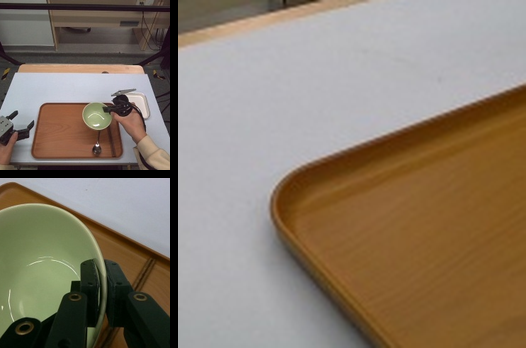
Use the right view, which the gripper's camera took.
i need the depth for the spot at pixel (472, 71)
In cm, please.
36.2 cm
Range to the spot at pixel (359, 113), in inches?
12.4 in
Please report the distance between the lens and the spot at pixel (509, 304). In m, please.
0.194 m
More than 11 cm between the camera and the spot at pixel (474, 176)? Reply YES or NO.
YES
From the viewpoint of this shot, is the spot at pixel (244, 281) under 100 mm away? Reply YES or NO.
NO
